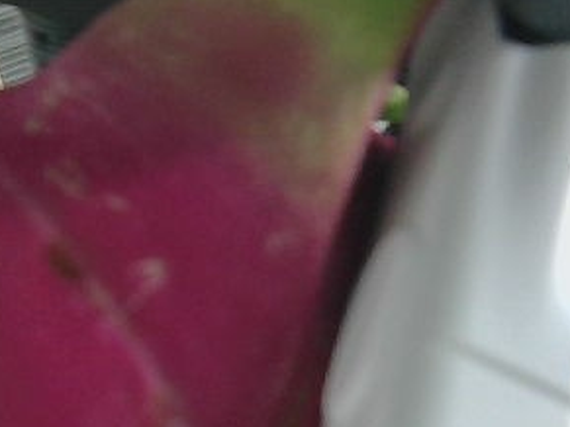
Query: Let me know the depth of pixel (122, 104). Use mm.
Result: ~79 millimetres
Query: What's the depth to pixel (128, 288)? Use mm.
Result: ~75 millimetres
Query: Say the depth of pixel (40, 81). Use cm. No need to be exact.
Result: ~8 centimetres
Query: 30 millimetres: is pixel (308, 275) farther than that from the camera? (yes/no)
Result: yes
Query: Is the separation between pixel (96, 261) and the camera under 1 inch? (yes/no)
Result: no
